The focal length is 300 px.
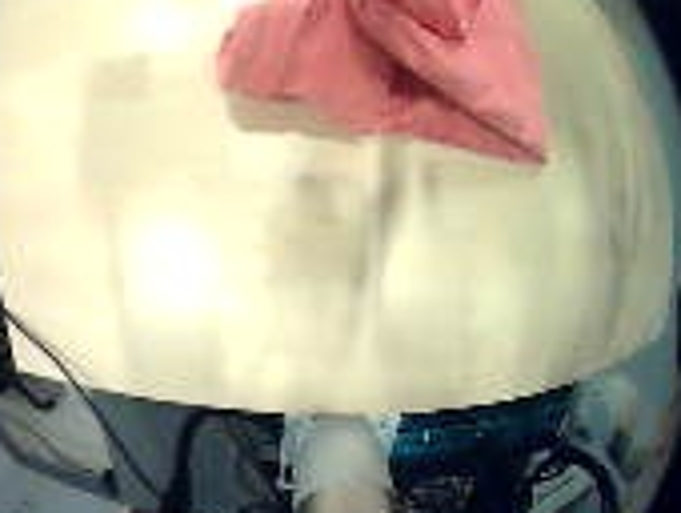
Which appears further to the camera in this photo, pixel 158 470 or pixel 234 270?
pixel 158 470

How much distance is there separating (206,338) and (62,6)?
1.414 feet

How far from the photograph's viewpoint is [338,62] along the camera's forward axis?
0.177 meters

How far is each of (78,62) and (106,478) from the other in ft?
5.983

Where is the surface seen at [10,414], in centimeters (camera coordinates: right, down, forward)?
(-172.4, 99.5, 83.9)

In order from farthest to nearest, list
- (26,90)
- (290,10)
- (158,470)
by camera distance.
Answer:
1. (158,470)
2. (26,90)
3. (290,10)

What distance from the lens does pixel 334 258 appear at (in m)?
0.276

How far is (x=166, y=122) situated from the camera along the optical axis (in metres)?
0.230

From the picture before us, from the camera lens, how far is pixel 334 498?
0.692ft

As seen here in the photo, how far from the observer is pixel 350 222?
275 millimetres

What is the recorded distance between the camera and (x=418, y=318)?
30.0cm

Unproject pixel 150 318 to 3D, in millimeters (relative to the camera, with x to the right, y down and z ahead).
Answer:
(-180, 64, 251)

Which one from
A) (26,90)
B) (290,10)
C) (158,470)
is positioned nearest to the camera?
(290,10)

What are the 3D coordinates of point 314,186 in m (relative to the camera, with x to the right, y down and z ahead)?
(-0.020, -0.059, 0.265)

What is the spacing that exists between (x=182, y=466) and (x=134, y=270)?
0.692ft

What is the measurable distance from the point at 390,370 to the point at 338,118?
0.227 meters

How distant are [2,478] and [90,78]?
2.089 meters

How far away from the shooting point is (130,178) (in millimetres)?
229

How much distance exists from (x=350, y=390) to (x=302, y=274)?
12.6 cm

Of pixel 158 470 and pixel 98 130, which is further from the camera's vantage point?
pixel 158 470

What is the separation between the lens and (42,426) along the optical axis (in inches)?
35.71

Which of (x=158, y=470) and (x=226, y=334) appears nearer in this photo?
(x=226, y=334)

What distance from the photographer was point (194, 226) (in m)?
0.248
